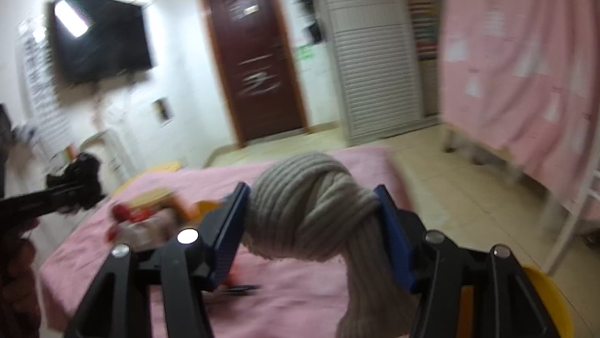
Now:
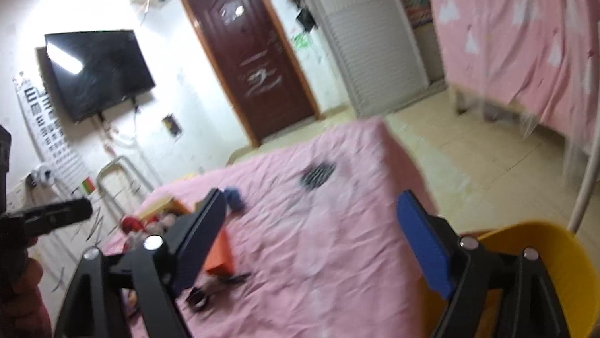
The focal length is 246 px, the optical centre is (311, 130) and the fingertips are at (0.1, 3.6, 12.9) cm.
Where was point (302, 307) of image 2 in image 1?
[314, 325]
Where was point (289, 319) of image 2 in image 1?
[300, 336]
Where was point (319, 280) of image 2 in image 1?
[330, 300]
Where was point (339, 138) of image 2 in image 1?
[349, 161]
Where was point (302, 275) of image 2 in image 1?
[314, 293]
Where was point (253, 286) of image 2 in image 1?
[260, 299]
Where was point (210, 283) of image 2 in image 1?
[217, 291]
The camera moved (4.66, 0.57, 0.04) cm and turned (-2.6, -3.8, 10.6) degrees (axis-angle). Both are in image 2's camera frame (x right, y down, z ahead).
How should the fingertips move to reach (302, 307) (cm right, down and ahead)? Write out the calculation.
Match in image 1: (314, 325)
Lens distortion: too large to triangulate
Depth by eye ≈ 15.1 cm
Right of the camera ≈ -0.6 cm
Down from the camera ≈ 13.4 cm
Offset = (right, down, depth) - fingertips = (-0.6, 13.4, 15.1) - (0.1, 3.6, 12.9) = (-0.7, 9.8, 2.2) cm
Between the fingers? no
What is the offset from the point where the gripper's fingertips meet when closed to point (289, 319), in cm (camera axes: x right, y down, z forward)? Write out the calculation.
Match in image 1: (300, 336)
Lens distortion: too large to triangulate
Depth by eye ≈ 14.2 cm
Right of the camera ≈ -1.6 cm
Down from the camera ≈ 14.0 cm
Offset = (right, down, depth) - fingertips = (-1.6, 14.0, 14.2) - (0.1, 3.6, 12.9) = (-1.7, 10.4, 1.3) cm
Between the fingers? no
